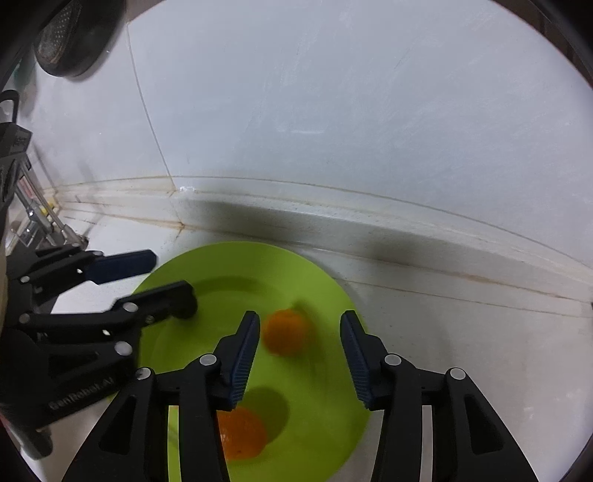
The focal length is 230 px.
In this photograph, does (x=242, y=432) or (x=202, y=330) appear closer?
(x=242, y=432)

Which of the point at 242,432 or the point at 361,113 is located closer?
the point at 242,432

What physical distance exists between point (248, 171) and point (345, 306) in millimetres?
138

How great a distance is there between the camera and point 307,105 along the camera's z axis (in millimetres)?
130

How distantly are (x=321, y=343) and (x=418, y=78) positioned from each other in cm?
18.9

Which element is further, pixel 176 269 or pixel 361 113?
pixel 176 269

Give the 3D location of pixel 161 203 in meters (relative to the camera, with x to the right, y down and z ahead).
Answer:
(-0.164, -0.060, 0.230)

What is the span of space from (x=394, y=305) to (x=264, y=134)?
0.575 feet

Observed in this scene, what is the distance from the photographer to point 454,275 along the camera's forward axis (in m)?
0.194

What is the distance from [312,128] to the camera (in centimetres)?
14.4

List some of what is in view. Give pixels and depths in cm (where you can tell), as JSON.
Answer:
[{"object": "orange fruit", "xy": [284, 336], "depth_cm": 14.7}, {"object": "metal rack", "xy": [37, 219]}, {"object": "white desk", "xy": [463, 334], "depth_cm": 15.8}, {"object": "white tiled wall", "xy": [334, 111], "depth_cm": 12.9}]

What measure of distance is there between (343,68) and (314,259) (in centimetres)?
16.3

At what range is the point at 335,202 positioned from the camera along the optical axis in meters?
0.189

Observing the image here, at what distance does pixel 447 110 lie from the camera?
0.102m

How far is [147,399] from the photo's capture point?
49mm

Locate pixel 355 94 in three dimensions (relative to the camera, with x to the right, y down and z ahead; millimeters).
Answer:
(36, -101, 116)

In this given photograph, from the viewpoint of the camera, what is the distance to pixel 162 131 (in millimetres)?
165

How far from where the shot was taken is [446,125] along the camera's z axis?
0.110 m
